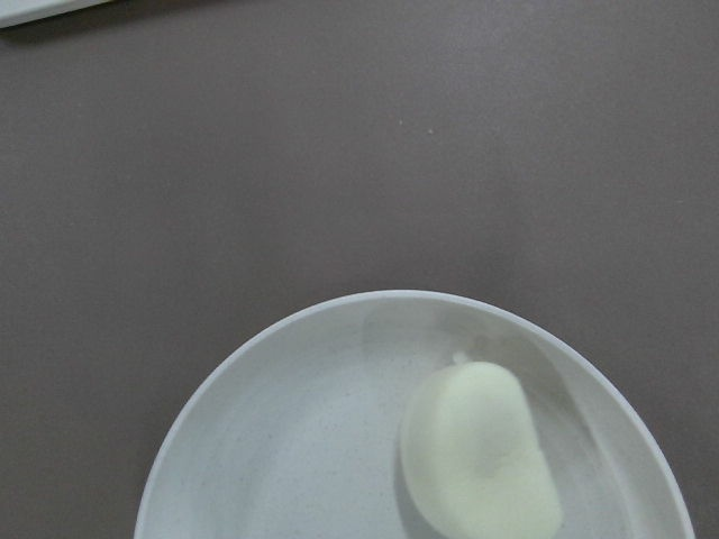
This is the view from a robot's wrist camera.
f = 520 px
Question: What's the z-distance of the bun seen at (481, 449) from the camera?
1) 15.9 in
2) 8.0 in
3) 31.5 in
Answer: 2) 8.0 in

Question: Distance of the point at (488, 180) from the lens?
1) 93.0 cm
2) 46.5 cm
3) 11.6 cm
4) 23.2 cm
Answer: 4) 23.2 cm

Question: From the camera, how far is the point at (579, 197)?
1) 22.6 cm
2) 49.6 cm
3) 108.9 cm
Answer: 1) 22.6 cm

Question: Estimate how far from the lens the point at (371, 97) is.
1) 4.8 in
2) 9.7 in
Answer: 2) 9.7 in

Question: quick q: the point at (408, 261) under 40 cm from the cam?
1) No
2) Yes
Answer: 2) Yes

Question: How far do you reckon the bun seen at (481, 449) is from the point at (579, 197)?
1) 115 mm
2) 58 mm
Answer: 1) 115 mm

